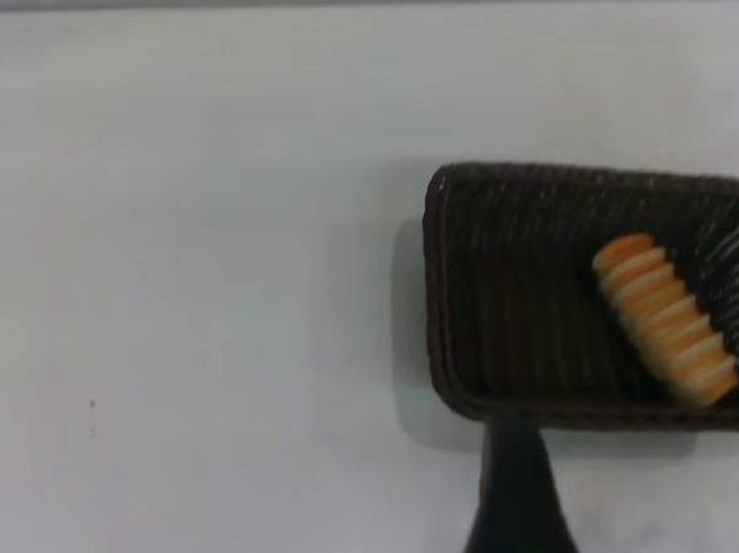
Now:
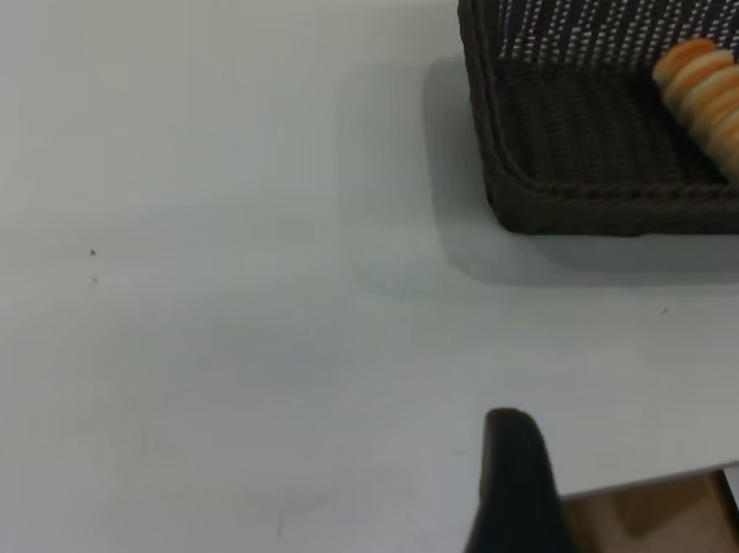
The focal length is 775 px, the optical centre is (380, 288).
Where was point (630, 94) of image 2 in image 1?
[574, 270]
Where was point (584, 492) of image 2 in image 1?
out of view
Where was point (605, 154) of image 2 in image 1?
[545, 330]
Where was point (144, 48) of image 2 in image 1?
[145, 199]
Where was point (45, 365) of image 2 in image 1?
[44, 515]
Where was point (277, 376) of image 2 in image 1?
[243, 533]
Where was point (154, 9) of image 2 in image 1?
[156, 158]
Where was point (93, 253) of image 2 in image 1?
[90, 406]
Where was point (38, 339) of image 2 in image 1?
[39, 490]
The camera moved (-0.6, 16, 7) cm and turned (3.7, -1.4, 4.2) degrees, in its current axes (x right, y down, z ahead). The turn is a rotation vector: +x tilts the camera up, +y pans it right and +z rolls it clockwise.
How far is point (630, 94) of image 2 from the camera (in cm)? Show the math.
Match in image 1: (574, 270)
Lens distortion: small
Without the rotation = (574, 270) rotated by (-3.7, 1.4, -4.2) degrees = (594, 305)
Parallax in y = 305 - 94 = 211 px
Pixels from centre = 305 - 288 = 17 px
Depth = (focal length × move down - pixels from centre × move ahead) / parallax = (775 × 16 - 17 × 7) / 211 = (12400 - 119) / 211 = 12281 / 211 = 58.2 cm
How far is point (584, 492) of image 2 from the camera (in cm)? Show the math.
Match in image 1: out of view, so can't triangulate
Depth by eye ≈ 45.0 cm
